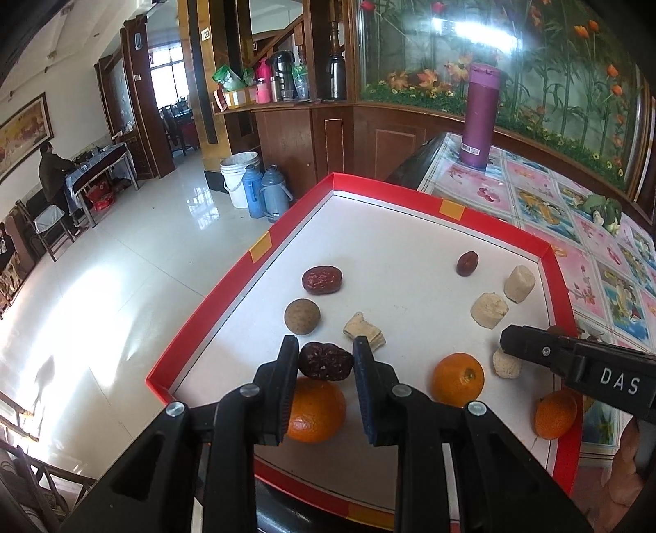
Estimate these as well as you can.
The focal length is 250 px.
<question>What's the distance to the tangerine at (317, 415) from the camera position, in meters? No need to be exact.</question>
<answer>0.10 m</answer>
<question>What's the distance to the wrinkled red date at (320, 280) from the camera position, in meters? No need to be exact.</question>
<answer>0.17 m</answer>
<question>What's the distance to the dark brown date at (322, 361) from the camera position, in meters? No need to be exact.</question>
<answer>0.11 m</answer>
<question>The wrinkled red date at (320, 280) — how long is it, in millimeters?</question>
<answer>28 mm</answer>
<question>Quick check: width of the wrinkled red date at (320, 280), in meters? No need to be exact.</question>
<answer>0.02 m</answer>
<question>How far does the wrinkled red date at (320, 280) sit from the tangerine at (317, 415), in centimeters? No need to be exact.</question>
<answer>9 cm</answer>
